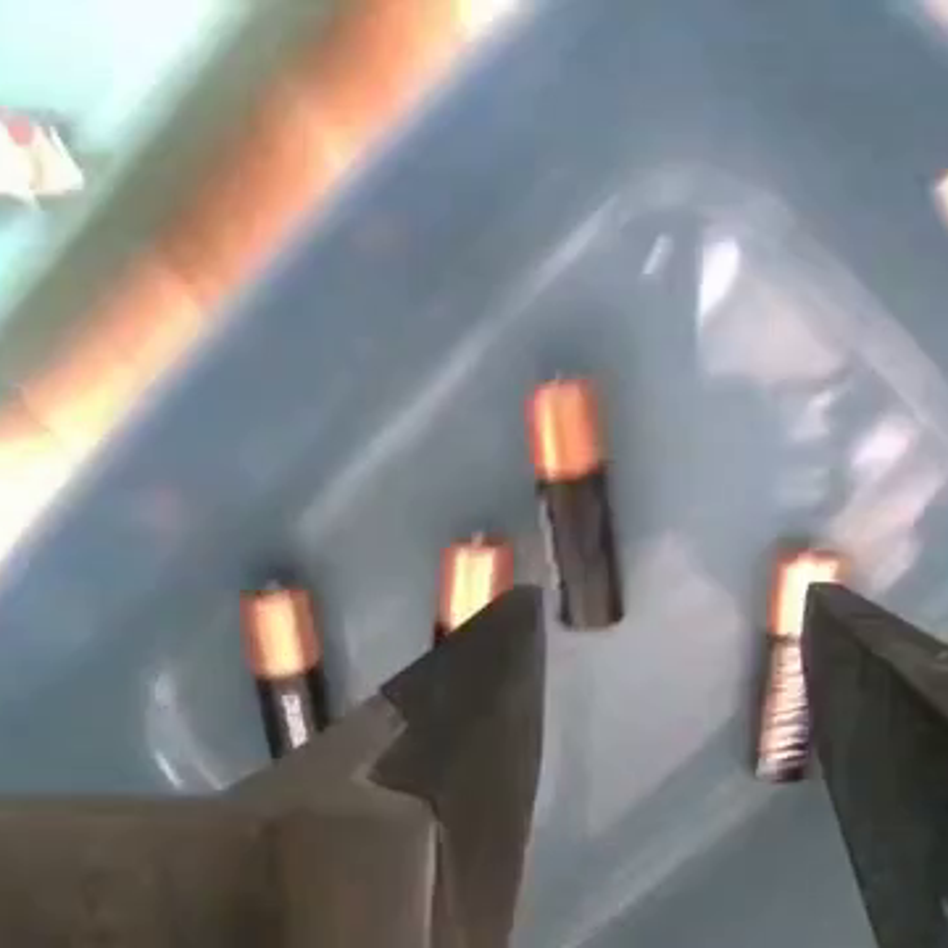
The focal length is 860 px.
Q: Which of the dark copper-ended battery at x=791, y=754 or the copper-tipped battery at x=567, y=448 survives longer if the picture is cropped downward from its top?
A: The dark copper-ended battery.
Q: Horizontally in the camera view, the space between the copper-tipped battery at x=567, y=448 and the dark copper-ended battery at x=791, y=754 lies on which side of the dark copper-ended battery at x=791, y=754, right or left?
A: Left.
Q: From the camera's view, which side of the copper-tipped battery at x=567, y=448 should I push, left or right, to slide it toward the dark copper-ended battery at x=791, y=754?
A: Left.
